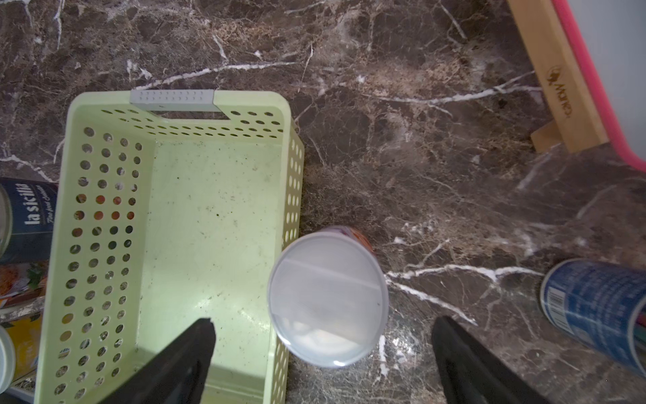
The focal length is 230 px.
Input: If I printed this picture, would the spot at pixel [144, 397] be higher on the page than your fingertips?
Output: No.
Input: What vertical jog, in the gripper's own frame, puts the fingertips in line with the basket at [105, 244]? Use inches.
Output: The gripper should go 1.9 inches down.
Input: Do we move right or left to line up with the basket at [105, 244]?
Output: From what I can see, left.
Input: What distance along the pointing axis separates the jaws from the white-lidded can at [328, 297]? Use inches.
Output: The white-lidded can at [328, 297] is 0.9 inches ahead.
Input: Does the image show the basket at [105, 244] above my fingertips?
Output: Yes.
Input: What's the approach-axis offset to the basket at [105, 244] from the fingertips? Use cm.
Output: Roughly 12.2 centimetres ahead of the tips.
